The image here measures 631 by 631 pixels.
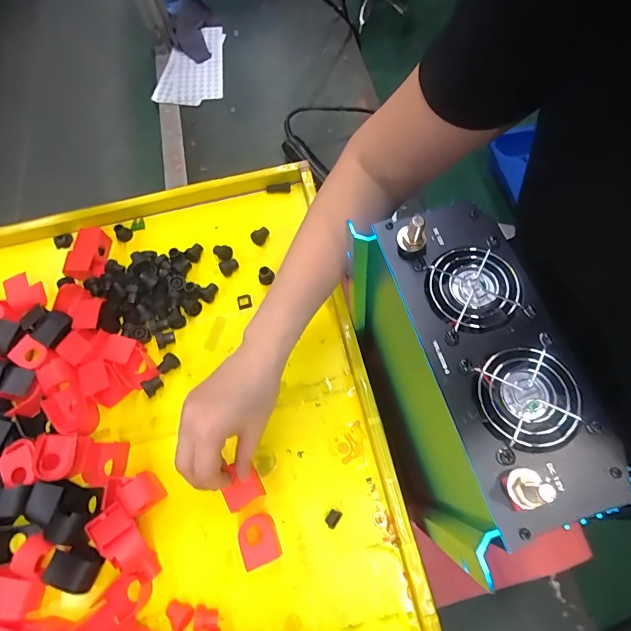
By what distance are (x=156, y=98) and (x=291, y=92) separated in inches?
10.53

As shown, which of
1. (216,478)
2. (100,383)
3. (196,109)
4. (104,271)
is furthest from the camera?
(196,109)

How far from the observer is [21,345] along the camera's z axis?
46.6cm

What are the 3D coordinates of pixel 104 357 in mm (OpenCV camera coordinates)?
(-232, 45, 456)

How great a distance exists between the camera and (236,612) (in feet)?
1.285

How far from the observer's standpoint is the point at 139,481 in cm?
40.4

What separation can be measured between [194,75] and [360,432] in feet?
2.559

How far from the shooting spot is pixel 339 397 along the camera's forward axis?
0.455m

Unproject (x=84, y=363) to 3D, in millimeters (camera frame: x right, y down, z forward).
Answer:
(-257, 53, 461)

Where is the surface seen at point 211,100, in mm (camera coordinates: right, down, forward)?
(-205, -427, 789)

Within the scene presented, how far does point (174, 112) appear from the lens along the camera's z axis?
0.768 m

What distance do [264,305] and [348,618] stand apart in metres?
0.299

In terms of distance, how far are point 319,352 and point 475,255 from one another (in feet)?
0.835

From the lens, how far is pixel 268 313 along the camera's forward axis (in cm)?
39.3

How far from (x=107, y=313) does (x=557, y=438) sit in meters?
0.477

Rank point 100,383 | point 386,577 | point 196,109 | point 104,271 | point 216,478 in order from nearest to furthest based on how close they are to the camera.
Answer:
1. point 216,478
2. point 386,577
3. point 100,383
4. point 104,271
5. point 196,109

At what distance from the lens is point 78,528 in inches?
15.47

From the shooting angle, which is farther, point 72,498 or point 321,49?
point 321,49

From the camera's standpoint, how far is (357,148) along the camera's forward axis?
1.187 feet

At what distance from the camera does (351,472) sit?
431 mm

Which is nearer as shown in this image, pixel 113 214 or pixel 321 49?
pixel 113 214

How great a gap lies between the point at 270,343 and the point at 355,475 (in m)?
0.170
